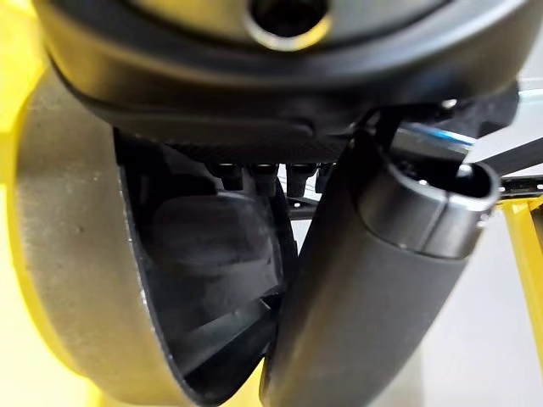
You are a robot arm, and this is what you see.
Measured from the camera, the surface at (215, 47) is 4.3 cm away.
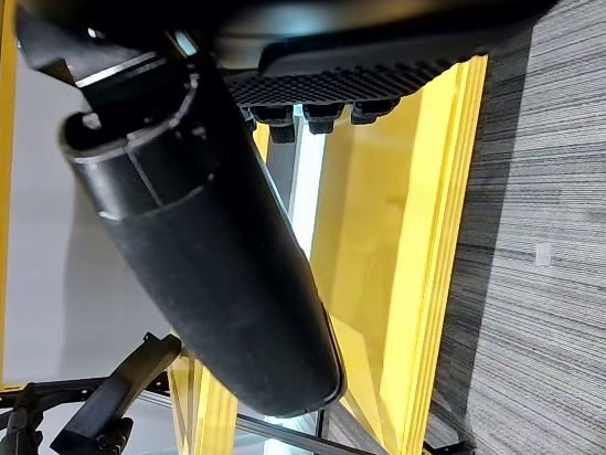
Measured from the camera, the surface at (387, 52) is 6.1 cm away.
